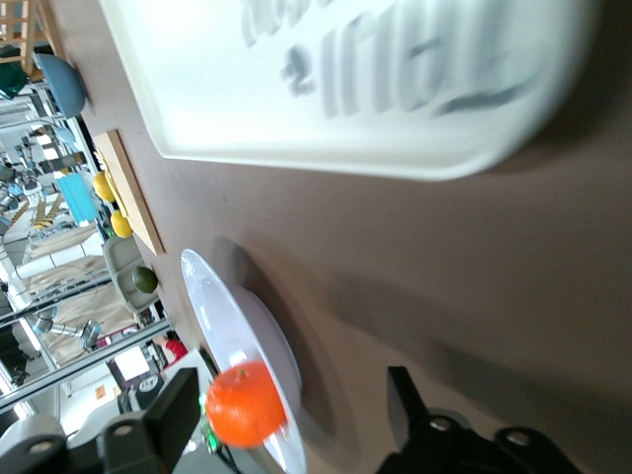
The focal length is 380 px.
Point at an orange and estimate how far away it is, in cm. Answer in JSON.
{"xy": [244, 407], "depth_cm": 30.3}
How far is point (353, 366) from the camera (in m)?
0.233
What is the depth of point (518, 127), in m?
0.085
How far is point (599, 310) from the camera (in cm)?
9.6
